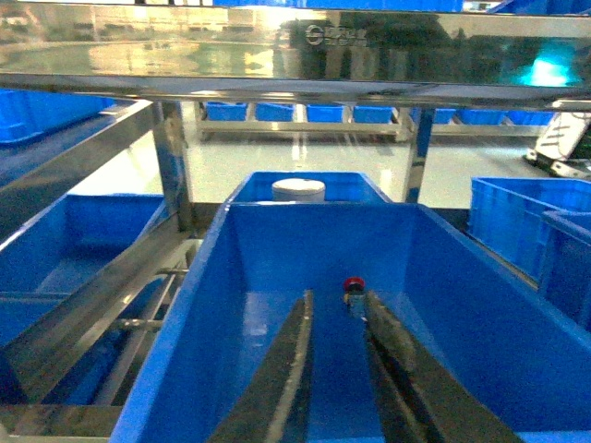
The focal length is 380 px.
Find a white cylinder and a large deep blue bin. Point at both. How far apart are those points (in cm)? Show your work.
White cylinder: at (290, 189), depth ≈ 96.6 cm
Large deep blue bin: at (404, 268), depth ≈ 68.7 cm
Difference in the image plane ≈ 28.0 cm
Depth difference = 96.6 − 68.7 = 27.9 cm
Straight-line distance = √(difference in the image plane² + depth difference²) = √(28.0² + 27.9²) = 39.5 cm
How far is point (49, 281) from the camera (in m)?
1.015
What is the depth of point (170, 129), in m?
0.961
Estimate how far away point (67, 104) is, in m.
0.725
